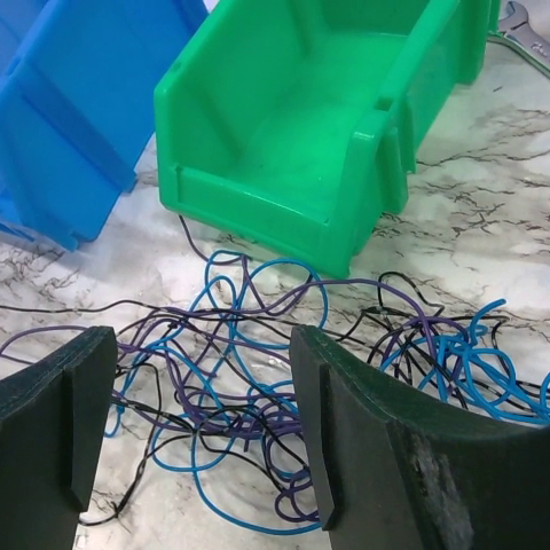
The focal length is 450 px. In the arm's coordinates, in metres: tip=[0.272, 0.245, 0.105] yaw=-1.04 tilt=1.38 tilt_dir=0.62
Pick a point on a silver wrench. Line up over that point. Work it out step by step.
Silver wrench: pixel (513, 33)
Spot straight below the gripper: (279, 395)
Offset right in the picture ≈ 0.152 m
Offset up in the picture ≈ 0.181 m
Picture right, in the arm's axes = (cos(yaw), sin(yaw)) = (cos(-1.04), sin(-1.04)) = (0.506, -0.862)
Picture up, in the arm's axes = (-sin(yaw), cos(yaw)) = (0.862, 0.506)
Move = offset right × picture right + offset up × picture up = 0.152 × (0.506, -0.862) + 0.181 × (0.862, 0.506) = (0.233, -0.039) m
Target = tip + move = (0.272, 0.245) + (0.233, -0.039) = (0.505, 0.206) m
Distance to move = √(0.233² + (-0.039)²) = 0.236 m
Lined up before moving (within 0.02 m)? 0.236 ≥ 0.02, so no
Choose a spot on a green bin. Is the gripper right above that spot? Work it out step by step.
Green bin: pixel (298, 105)
Spot straight below the gripper: (279, 395)
Offset right in the picture ≈ 0.029 m
Offset up in the picture ≈ 0.179 m
Picture right, in the arm's axes = (cos(yaw), sin(yaw)) = (cos(-1.04), sin(-1.04)) = (0.506, -0.862)
Picture up, in the arm's axes = (-sin(yaw), cos(yaw)) = (0.862, 0.506)
Move = offset right × picture right + offset up × picture up = 0.029 × (0.506, -0.862) + 0.179 × (0.862, 0.506) = (0.169, 0.066) m
Target = tip + move = (0.272, 0.245) + (0.169, 0.066) = (0.441, 0.311) m
Distance to move = √(0.169² + 0.066²) = 0.181 m
Lined up (within 0.02 m)? 0.181 ≥ 0.02, so no
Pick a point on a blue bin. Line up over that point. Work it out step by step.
Blue bin: pixel (13, 109)
Spot straight below the gripper: (279, 395)
Offset right in the picture ≈ -0.102 m
Offset up in the picture ≈ 0.136 m
Picture right, in the arm's axes = (cos(yaw), sin(yaw)) = (cos(-1.04), sin(-1.04)) = (0.506, -0.862)
Picture up, in the arm's axes = (-sin(yaw), cos(yaw)) = (0.862, 0.506)
Move = offset right × picture right + offset up × picture up = -0.102 × (0.506, -0.862) + 0.136 × (0.862, 0.506) = (0.066, 0.157) m
Target = tip + move = (0.272, 0.245) + (0.066, 0.157) = (0.338, 0.402) m
Distance to move = √(0.066² + 0.157²) = 0.170 m
Lined up before moving (within 0.02 m)? 0.170 ≥ 0.02, so no
